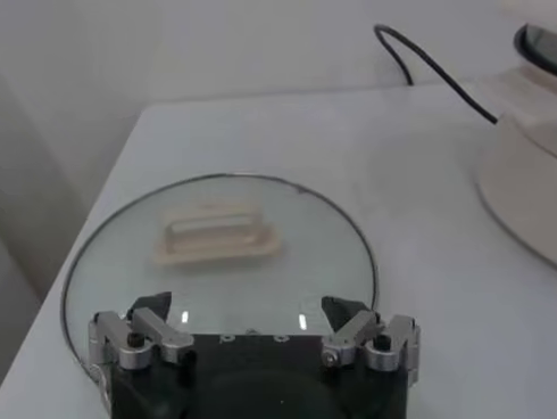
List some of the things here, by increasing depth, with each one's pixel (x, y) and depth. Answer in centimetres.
1. glass pot lid: [234, 254], 31.6 cm
2. black power cord: [380, 30], 50.9 cm

